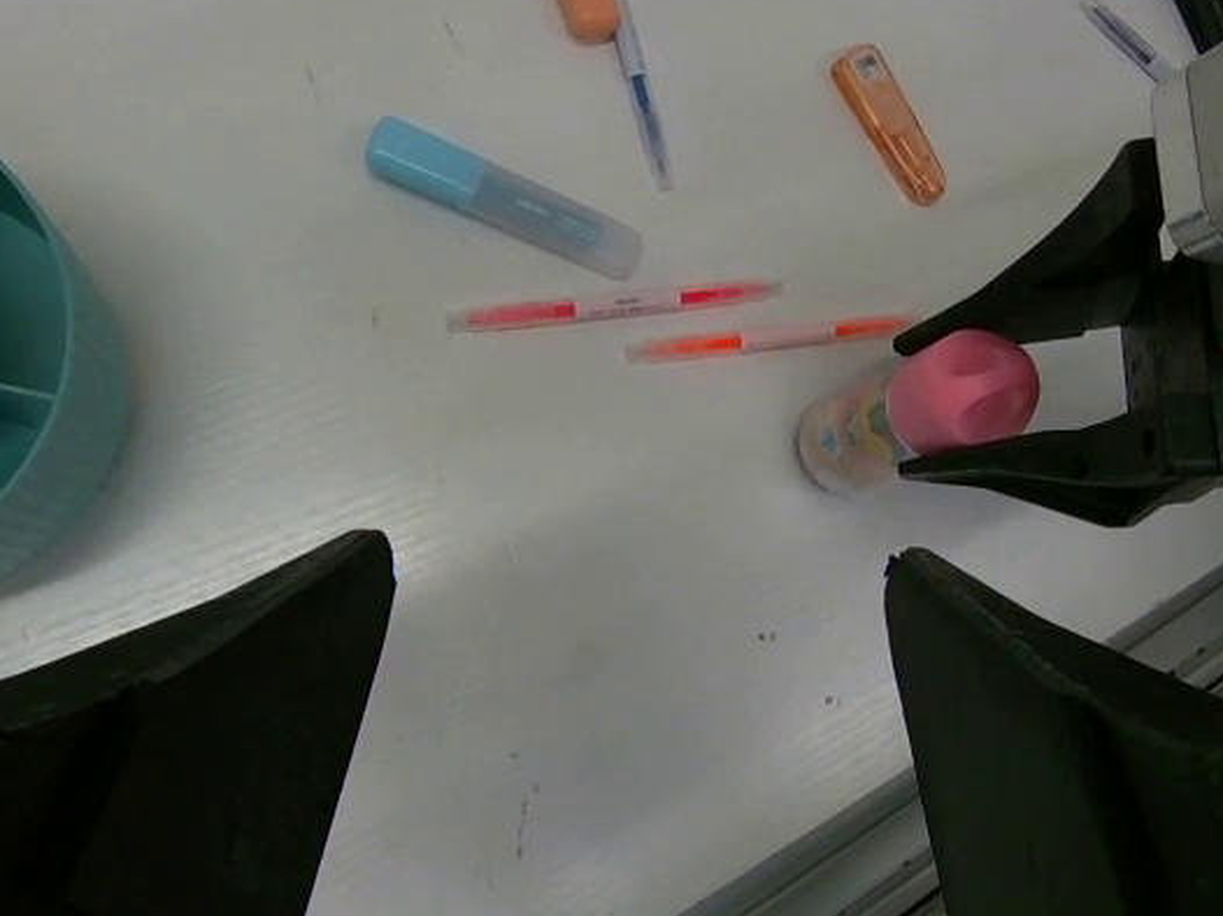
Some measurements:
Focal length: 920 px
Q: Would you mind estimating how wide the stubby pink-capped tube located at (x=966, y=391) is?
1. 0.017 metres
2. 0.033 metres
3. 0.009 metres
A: 2
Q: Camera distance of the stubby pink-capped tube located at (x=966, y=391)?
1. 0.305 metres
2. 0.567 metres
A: 1
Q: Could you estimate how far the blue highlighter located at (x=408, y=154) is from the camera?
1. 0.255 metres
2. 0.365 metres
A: 2
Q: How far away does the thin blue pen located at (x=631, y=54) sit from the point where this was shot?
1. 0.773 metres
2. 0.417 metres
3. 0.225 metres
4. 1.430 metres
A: 2
